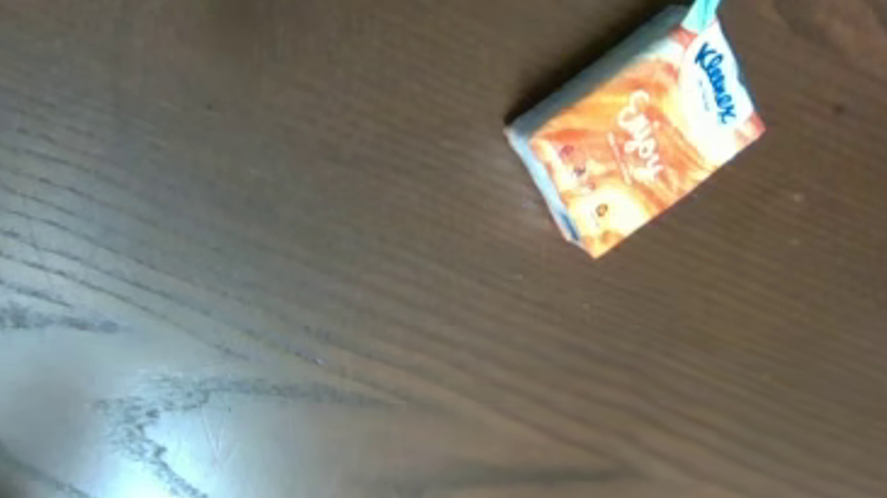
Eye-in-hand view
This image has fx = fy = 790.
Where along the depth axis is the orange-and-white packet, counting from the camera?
25.7 centimeters
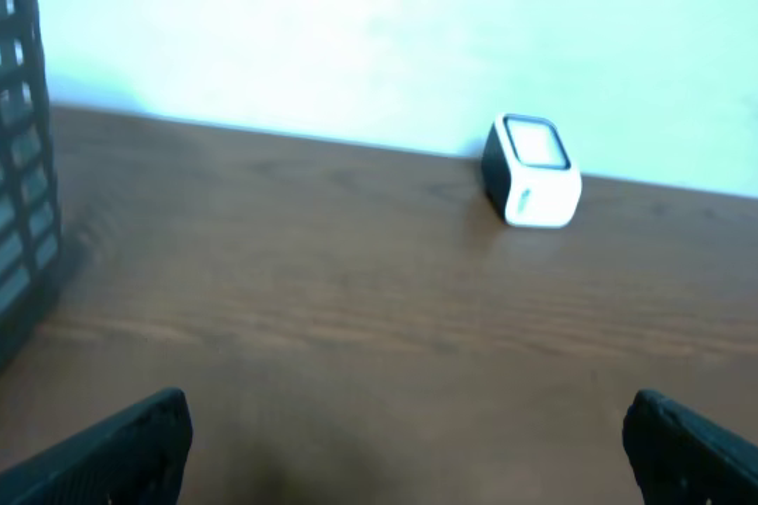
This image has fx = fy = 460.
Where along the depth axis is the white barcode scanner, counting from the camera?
48.2 centimeters
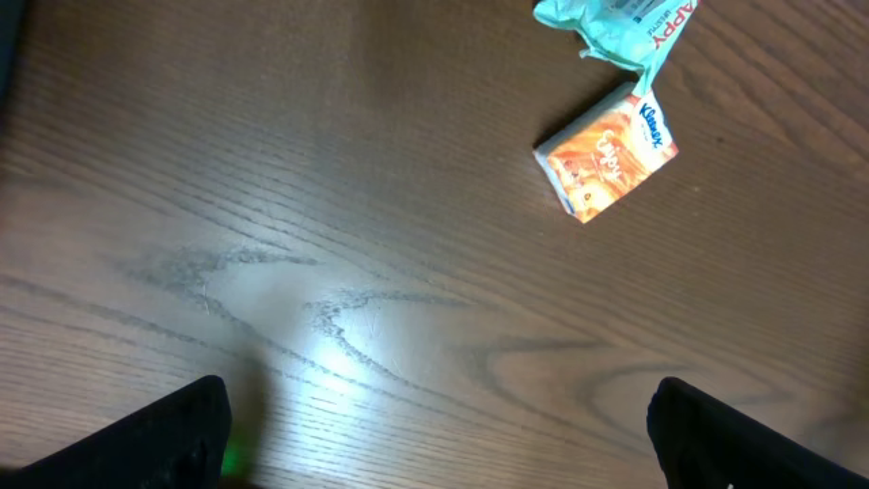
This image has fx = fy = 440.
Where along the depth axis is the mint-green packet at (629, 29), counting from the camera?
23.0 centimeters
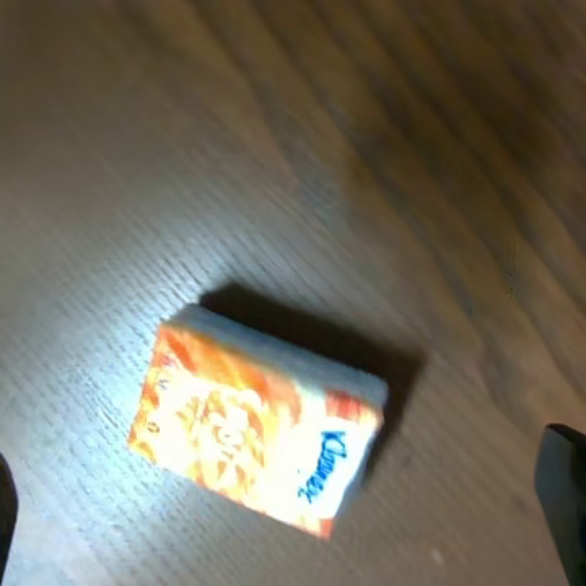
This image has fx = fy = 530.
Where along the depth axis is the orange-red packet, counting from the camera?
16.4 centimeters
